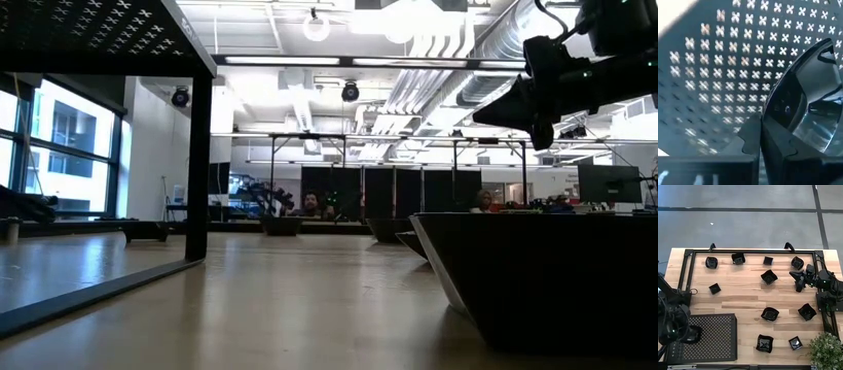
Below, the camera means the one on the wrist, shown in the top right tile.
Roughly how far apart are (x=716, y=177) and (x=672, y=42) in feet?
0.61

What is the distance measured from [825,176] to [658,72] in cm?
22.3

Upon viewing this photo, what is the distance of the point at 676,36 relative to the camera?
181 millimetres

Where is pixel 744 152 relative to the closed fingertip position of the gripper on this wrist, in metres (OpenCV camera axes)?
(-0.010, 0.001, -0.051)

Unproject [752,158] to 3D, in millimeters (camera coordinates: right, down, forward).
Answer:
(0, 14, 35)

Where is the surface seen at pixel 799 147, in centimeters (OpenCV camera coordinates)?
(1.9, 2.1, 6.4)

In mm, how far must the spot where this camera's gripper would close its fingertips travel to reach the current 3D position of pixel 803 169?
63

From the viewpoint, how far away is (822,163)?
0.124ft

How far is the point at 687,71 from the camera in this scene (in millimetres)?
195

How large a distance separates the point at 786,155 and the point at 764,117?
0.137 feet

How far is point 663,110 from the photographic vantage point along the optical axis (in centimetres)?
22.5

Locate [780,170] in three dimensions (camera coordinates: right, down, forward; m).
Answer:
(0.011, 0.030, 0.064)

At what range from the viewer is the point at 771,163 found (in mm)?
75

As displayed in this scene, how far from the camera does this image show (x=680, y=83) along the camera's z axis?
20.7 cm

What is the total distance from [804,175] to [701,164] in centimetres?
2.9

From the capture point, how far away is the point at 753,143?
0.07 metres

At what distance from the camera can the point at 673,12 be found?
0.827 feet

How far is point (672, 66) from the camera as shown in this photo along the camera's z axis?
19.7 cm

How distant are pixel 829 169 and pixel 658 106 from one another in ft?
0.78
